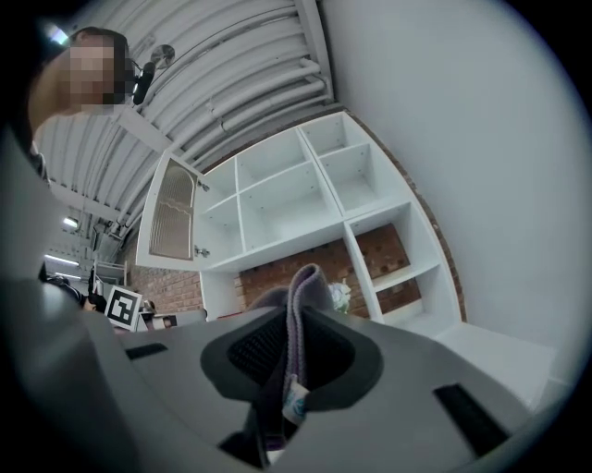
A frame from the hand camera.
Find the depth of the grey-purple cloth @ column 301, row 294.
(A) 193 mm (B) 342 mm (C) 108 mm (D) 61 mm
=> (C)
Work out how much farther the spot at column 270, row 241 lies from the camera than the spot at column 299, row 318 does.
(A) 1436 mm (B) 710 mm
=> (B)
Could you work out the distance between the spot at column 389, row 183 and the grey-purple cloth @ column 301, row 294?
(A) 649 mm (B) 1356 mm
=> (A)
How far away from the viewer does the spot at column 184, row 154 sit?
(A) 695 mm (B) 1083 mm (C) 446 mm
=> (B)
What depth would a depth sensor at the camera report for the spot at column 199, row 152?
(A) 2110 mm (B) 1176 mm
=> (B)
Compared with the spot at column 311, row 126, is the spot at column 389, row 183 farther from the camera?
(A) No (B) Yes
=> (A)
